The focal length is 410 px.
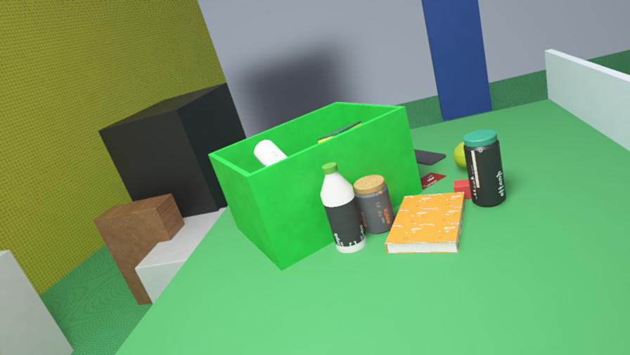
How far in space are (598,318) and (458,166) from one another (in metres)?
0.549

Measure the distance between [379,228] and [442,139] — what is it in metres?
0.548

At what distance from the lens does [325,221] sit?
0.891 meters

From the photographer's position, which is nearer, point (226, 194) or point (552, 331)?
point (552, 331)

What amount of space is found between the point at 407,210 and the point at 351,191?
16.1 cm

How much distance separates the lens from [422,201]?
92.1 cm

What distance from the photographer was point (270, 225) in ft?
2.720

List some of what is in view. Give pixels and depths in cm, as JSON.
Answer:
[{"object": "block", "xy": [463, 188], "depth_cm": 90.9}, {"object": "card", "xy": [430, 179], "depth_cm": 105.7}, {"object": "phone", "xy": [428, 157], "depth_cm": 117.7}, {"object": "jar", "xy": [484, 167], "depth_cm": 82.3}]

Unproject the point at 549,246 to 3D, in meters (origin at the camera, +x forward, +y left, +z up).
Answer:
(0.698, -0.399, -0.117)

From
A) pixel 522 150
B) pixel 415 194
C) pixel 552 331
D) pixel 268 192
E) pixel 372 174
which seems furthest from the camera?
pixel 522 150

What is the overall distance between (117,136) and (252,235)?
6.091 ft

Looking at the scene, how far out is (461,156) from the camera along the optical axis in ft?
3.323

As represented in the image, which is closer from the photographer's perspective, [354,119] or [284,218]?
[284,218]

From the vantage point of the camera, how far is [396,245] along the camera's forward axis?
801 millimetres

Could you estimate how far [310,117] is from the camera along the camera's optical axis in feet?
3.765

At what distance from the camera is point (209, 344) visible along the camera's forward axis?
71.2cm

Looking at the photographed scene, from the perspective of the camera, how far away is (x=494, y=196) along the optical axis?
0.845 metres

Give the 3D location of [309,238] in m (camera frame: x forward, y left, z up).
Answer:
(0.879, 0.013, -0.130)
